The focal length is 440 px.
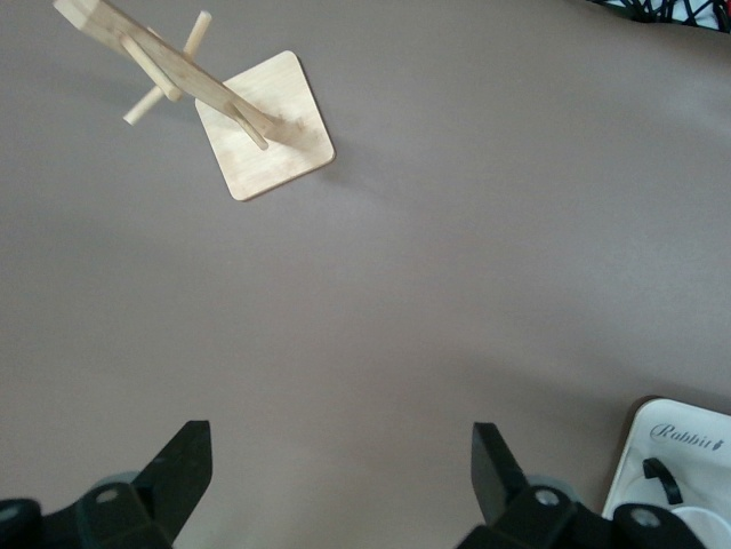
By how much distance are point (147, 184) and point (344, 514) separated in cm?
57.3

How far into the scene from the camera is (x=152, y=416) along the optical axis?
2.263 feet

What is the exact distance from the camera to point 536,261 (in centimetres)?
58.9

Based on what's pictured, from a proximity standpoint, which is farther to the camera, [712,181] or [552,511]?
[712,181]

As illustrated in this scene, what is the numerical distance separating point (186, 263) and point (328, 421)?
1.032ft

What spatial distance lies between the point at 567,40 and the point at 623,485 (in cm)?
58.9

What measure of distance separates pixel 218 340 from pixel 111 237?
0.752 feet

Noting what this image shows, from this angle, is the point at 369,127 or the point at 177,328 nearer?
the point at 369,127

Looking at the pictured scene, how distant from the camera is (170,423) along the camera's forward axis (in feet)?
2.252

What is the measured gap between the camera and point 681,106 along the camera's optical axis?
1.794ft

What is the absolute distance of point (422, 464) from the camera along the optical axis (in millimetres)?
636

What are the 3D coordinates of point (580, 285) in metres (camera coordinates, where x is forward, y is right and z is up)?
(0.583, 0.280, -0.008)

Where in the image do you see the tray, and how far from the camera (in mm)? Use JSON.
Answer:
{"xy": [687, 440], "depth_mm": 580}

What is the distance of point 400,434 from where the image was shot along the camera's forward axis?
2.087 feet

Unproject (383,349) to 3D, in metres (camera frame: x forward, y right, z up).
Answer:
(0.629, 0.020, -0.099)

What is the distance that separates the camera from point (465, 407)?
62.0 cm

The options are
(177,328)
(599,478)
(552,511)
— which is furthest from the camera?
(177,328)

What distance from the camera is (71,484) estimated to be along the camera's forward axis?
2.370ft
